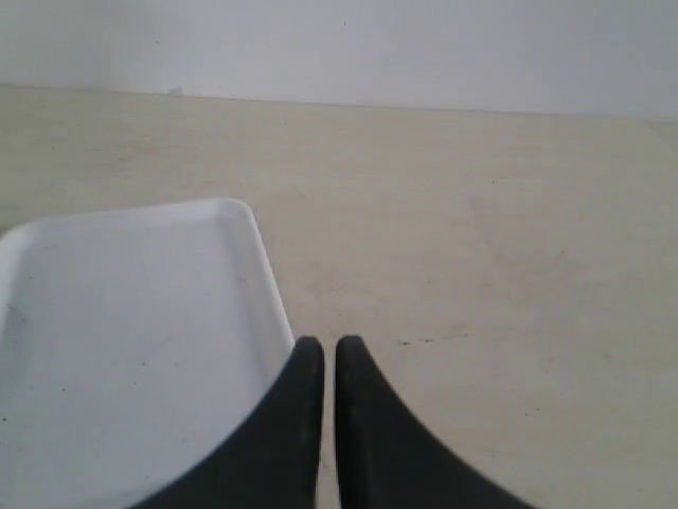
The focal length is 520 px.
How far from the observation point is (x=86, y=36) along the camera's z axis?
62.6 cm

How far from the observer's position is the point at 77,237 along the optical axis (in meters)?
0.42

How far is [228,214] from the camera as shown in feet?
1.51

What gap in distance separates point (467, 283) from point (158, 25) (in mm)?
470

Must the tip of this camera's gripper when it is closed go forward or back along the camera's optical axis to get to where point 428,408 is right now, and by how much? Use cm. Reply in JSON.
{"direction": "forward", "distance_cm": 18.9}

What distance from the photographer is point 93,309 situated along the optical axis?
1.184ft

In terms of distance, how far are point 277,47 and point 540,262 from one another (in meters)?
0.40

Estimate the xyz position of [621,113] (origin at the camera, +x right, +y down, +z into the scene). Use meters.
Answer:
(0.363, -0.152, 0.672)

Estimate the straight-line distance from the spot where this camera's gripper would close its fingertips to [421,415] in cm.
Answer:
20.5

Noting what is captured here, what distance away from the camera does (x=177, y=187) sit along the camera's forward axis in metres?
0.49

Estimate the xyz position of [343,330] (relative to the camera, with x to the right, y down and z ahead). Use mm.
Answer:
(5, 66, 355)

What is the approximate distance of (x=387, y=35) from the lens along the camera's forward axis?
616 millimetres

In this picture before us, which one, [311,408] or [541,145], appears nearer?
[311,408]

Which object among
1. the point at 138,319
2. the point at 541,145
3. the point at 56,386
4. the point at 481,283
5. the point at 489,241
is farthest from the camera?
the point at 541,145

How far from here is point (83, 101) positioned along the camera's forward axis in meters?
0.64

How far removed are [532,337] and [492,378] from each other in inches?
1.98

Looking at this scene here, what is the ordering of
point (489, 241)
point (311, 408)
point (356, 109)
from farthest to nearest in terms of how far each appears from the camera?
point (356, 109) → point (489, 241) → point (311, 408)

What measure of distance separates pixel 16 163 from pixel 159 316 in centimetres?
27.5

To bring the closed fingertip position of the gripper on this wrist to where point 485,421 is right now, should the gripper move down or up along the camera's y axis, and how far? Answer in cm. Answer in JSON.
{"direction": "down", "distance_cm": 7.7}

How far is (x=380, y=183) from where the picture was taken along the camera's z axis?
51.7 centimetres

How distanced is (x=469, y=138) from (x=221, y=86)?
0.31 metres

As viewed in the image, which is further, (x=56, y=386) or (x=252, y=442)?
(x=56, y=386)

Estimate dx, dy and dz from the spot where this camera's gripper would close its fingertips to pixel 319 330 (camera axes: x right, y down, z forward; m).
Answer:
(-0.011, 0.034, 0.234)

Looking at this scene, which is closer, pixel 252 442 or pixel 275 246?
pixel 252 442

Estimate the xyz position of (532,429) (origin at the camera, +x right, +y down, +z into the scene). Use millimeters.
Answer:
(112, 112, 301)

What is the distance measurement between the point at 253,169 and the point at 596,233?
326mm

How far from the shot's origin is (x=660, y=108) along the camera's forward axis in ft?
2.19
